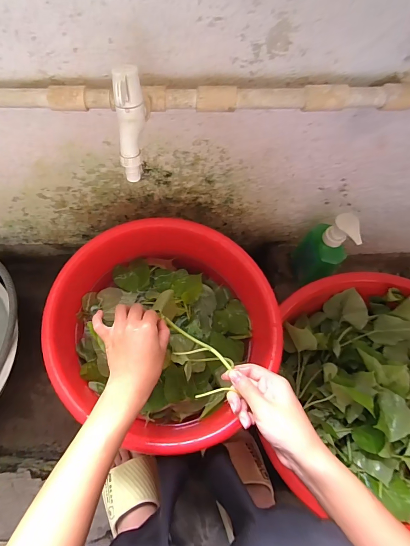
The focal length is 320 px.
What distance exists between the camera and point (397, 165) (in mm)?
555

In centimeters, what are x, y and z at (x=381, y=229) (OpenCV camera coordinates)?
(37.0, -9.3, 74.8)

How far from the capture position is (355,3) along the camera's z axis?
1.055 ft

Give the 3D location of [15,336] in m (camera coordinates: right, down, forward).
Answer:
(-0.421, 0.141, 0.642)

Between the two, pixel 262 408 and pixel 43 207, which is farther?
pixel 43 207

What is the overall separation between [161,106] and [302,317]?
45.9 cm

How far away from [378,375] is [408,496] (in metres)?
0.170

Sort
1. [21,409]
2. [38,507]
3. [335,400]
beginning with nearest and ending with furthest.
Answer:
[38,507] → [335,400] → [21,409]

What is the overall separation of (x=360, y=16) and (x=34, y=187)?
0.512 metres

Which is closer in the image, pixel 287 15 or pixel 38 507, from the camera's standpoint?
pixel 38 507

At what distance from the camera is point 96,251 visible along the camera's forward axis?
50.1cm

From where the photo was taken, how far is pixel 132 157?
307 mm

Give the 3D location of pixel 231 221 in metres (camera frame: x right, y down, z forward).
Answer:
(0.049, -0.110, 0.691)

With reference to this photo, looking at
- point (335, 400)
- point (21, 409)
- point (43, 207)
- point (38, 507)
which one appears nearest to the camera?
point (38, 507)

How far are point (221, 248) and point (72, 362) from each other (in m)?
0.306

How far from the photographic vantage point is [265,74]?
379 mm

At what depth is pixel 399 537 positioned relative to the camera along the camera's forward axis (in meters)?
0.292

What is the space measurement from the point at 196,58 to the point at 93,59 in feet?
0.375

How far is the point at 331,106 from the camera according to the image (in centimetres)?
37.8

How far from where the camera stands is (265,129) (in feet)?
1.485

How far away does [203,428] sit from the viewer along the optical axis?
0.466m

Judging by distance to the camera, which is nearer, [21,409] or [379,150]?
[379,150]

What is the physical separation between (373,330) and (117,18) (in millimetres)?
617
